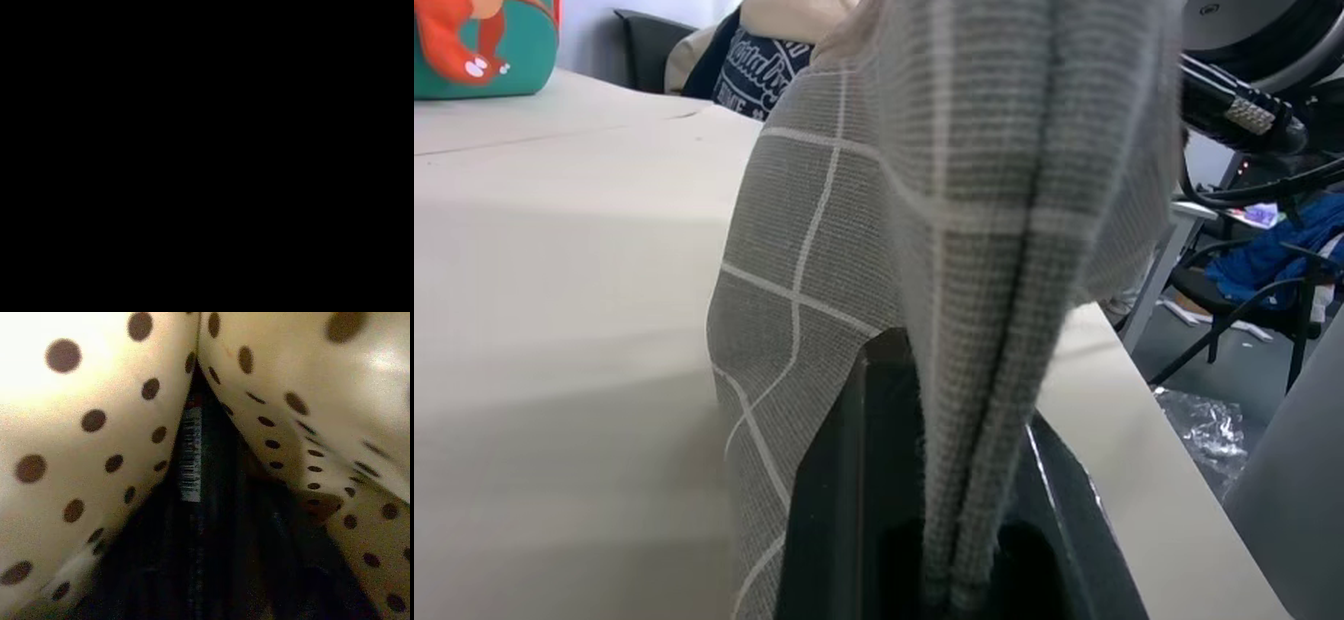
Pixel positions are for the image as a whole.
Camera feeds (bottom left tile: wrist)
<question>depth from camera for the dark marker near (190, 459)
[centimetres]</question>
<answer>6.9 centimetres.</answer>
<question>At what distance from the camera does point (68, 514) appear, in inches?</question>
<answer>Roughly 2.2 inches.</answer>
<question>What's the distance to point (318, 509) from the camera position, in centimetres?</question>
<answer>Maybe 8.0 centimetres.</answer>
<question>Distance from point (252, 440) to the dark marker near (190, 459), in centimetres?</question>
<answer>It comes to 1.8 centimetres.</answer>
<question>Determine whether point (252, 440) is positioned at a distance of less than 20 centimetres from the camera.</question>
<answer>yep</answer>
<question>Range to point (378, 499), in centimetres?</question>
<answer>Roughly 7.3 centimetres from the viewpoint.</answer>
